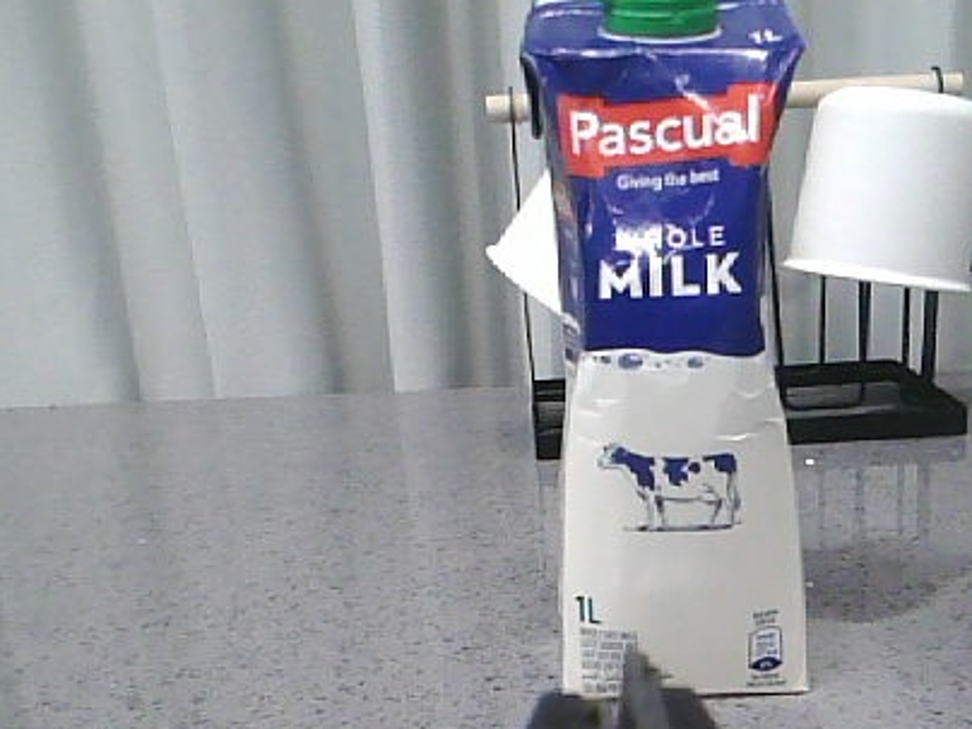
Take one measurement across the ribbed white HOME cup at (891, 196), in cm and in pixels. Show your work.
True size: about 8.5 cm
Opposite edges: (876, 279), (912, 90)
Apparent size = sqrt((912 - 876)^2 + (279 - 90)^2) = 192 px
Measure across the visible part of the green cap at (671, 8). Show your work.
True size: about 2.8 cm
Opposite edges: (605, 8), (715, 8)
Apparent size = 715 - 605 = 110 px
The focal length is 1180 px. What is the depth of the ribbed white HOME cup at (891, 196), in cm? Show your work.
Depth = focal length * true size / apparent size = 1180 * 8.5 / 192 = 52.2 cm
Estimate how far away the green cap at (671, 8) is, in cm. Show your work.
Depth = focal length * true size / apparent size = 1180 * 2.8 / 110 = 30.0 cm
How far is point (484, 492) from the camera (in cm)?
56.7
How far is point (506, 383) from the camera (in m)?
0.799
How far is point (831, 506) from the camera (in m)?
0.519
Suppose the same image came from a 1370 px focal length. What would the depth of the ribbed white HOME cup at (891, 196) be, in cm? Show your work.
Depth = focal length * true size / apparent size = 1370 * 8.5 / 192 = 60.7 cm
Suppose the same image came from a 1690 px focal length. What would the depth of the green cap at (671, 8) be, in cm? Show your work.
Depth = focal length * true size / apparent size = 1690 * 2.8 / 110 = 43.0 cm
